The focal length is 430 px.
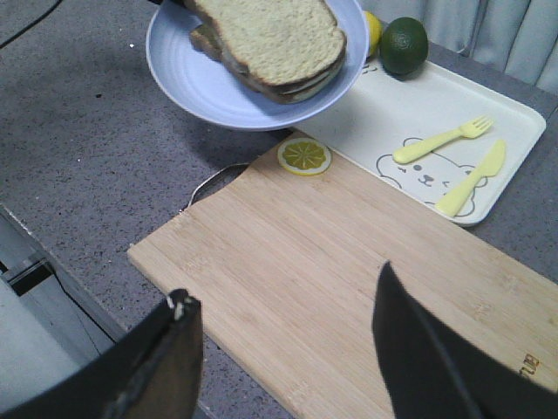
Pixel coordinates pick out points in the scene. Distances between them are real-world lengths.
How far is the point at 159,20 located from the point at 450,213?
1.178 feet

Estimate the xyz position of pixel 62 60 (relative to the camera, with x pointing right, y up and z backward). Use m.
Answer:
(-0.286, 0.185, -0.580)

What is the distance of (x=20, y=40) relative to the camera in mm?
604

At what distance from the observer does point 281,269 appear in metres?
0.373

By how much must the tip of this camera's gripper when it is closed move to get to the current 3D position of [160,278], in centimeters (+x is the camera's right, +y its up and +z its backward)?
(-9.9, -3.4, -24.2)

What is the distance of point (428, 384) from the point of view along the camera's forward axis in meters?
0.077

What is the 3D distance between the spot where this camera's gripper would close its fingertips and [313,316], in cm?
23.9

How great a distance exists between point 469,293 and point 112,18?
625 mm

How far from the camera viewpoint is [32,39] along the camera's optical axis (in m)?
0.608

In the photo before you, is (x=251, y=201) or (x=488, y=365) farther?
(x=251, y=201)

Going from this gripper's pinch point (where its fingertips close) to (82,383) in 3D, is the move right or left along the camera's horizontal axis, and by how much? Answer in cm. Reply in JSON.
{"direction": "left", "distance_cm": 3.5}

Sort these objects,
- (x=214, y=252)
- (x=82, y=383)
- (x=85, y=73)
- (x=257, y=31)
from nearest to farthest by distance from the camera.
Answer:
(x=82, y=383) → (x=214, y=252) → (x=257, y=31) → (x=85, y=73)

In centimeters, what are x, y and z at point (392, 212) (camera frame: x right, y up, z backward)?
(11.6, -1.3, -42.7)

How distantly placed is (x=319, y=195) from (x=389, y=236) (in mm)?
79

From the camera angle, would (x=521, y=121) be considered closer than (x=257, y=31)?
No

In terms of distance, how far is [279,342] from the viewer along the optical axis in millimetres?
330

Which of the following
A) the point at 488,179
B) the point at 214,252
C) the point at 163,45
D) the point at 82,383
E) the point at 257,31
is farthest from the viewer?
the point at 488,179

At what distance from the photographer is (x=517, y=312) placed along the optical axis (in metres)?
0.364

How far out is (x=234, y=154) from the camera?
488mm

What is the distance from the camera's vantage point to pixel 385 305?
0.331 feet

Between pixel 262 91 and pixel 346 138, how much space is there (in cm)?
14.9

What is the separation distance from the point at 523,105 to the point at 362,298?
0.395 metres

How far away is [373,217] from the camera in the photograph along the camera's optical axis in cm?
42.1

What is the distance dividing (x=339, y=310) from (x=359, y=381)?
5.7 cm

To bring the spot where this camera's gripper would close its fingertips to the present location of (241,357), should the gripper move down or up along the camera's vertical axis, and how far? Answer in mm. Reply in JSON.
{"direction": "down", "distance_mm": 86}

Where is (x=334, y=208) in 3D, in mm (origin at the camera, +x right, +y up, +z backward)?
(58, -9, -426)
